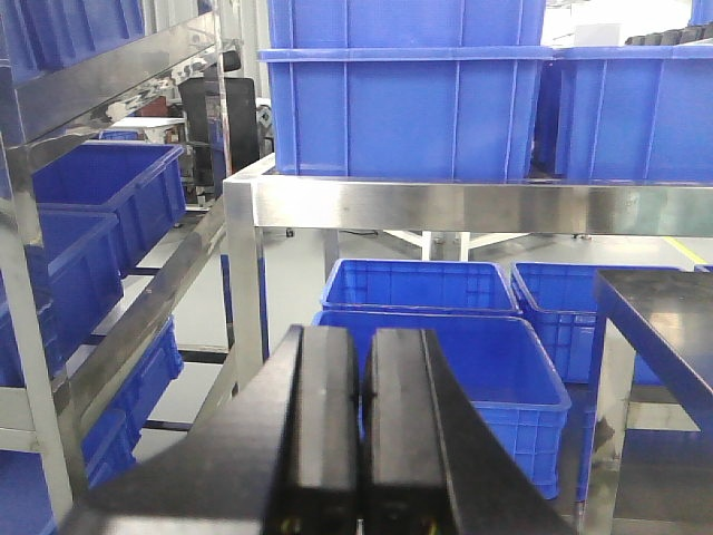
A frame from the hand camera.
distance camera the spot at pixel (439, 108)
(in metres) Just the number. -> 0.669
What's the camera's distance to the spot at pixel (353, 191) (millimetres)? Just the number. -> 646
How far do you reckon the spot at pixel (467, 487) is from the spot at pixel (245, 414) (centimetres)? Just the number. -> 3.3
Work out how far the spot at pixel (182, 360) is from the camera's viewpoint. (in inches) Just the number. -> 56.4
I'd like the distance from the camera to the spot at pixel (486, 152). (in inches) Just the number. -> 26.7
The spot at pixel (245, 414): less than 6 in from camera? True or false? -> True.
